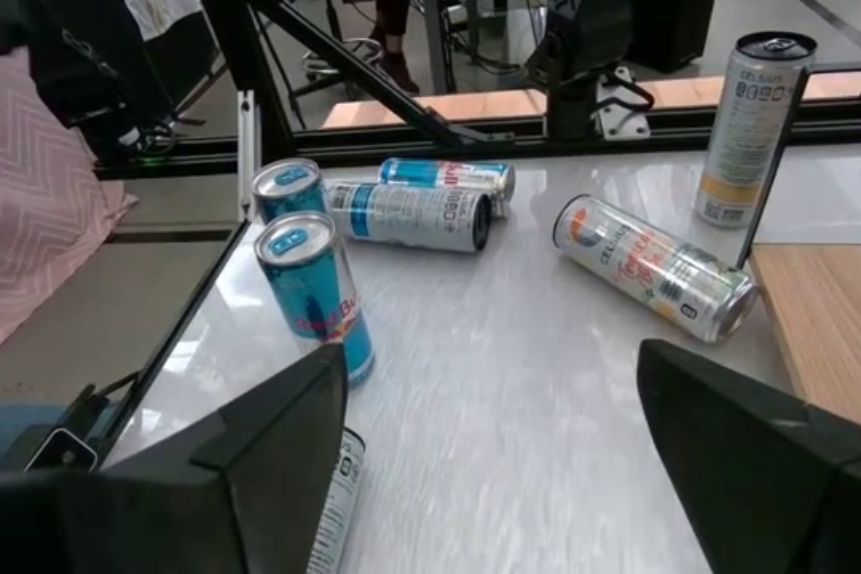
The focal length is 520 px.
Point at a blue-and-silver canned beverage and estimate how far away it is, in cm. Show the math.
Pixel: (297, 247)
Edges: (283, 315), (352, 286)
Size in the image = sqrt((352 - 283)**2 + (315 - 286)**2) = 75 px
True size ~ 5.0 cm
Distance from the camera = focal length * true size / size in the image = 520 * 5.0 / 75 = 34.7 cm
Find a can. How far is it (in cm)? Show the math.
Pixel: (702, 294)
Edges: (561, 215), (744, 319)
Size in the image = sqrt((744 - 561)**2 + (319 - 215)**2) = 210 px
True size ~ 15.9 cm
Distance from the camera = focal length * true size / size in the image = 520 * 15.9 / 210 = 39.4 cm
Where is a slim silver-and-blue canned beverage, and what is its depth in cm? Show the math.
Pixel: (287, 180)
Edges: (254, 195), (321, 182)
Size in the image = sqrt((321 - 254)**2 + (195 - 182)**2) = 68 px
True size ~ 4.9 cm
Distance from the camera = focal length * true size / size in the image = 520 * 4.9 / 68 = 37.5 cm
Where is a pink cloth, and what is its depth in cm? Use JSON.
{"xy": [27, 214], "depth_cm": 186.4}
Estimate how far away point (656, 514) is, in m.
0.303
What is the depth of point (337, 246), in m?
0.326
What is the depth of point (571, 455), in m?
0.337
